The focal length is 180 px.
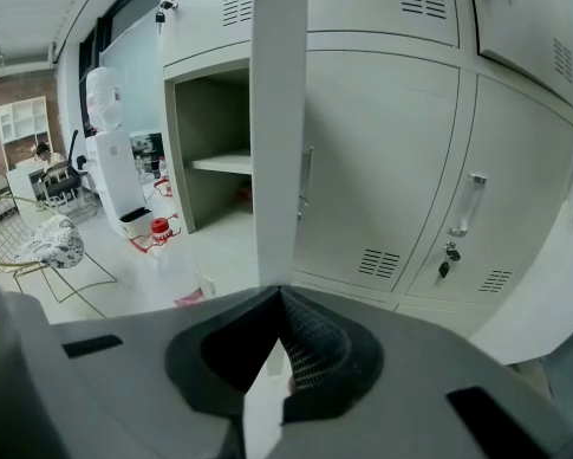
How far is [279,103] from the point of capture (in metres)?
0.073

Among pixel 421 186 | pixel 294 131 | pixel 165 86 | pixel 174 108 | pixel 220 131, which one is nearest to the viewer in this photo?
pixel 294 131

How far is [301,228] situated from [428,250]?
0.243m

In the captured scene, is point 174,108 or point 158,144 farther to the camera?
point 158,144

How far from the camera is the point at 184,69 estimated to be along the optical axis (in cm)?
24.5

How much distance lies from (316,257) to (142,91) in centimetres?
210.7

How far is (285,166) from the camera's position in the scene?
0.088 meters

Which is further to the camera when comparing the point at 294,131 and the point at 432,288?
the point at 432,288

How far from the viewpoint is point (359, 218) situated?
0.297 meters

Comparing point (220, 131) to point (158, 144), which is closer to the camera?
point (220, 131)

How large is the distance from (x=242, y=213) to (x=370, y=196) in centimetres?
47.0

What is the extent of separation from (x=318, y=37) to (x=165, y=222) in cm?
67.2

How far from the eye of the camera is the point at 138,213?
1210 millimetres

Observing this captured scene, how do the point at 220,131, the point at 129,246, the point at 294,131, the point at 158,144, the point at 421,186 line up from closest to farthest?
the point at 294,131 < the point at 421,186 < the point at 220,131 < the point at 129,246 < the point at 158,144

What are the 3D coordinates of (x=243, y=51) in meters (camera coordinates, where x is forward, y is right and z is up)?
(0.205, -0.071, 0.292)

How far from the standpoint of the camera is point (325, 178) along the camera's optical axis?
281mm

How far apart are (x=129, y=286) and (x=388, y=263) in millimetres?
1278

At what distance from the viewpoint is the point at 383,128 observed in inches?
8.39

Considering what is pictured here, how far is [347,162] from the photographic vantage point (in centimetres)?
25.7

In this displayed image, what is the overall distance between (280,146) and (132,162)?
1602mm

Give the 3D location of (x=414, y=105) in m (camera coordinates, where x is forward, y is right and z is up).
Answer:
(0.181, 0.181, 0.165)

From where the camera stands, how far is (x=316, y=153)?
26.5 cm

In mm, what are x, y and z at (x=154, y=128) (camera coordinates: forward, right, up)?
(1279, -1262, 915)
